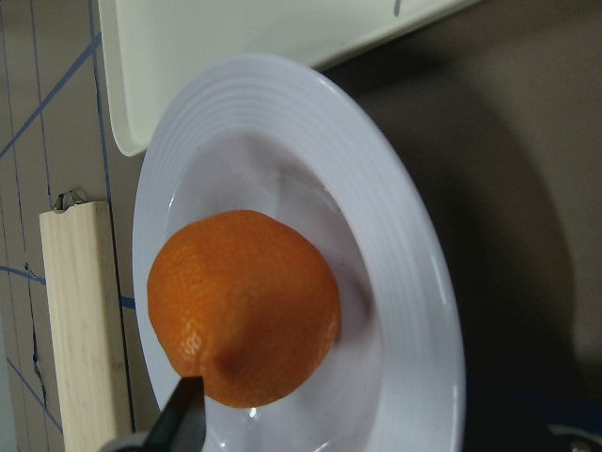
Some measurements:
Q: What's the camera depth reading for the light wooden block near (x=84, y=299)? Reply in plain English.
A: The light wooden block near (x=84, y=299) appears at a camera distance of 442 millimetres.
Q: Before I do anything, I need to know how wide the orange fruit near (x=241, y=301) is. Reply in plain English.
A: The width of the orange fruit near (x=241, y=301) is 72 millimetres.
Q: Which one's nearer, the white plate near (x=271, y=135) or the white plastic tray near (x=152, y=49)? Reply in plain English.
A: Of the two, the white plate near (x=271, y=135) and the white plastic tray near (x=152, y=49), the one nearest the camera is the white plate.
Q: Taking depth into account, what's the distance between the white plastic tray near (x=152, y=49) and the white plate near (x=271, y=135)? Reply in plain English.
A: Measured point to point, the white plastic tray near (x=152, y=49) and the white plate near (x=271, y=135) are 184 millimetres apart.
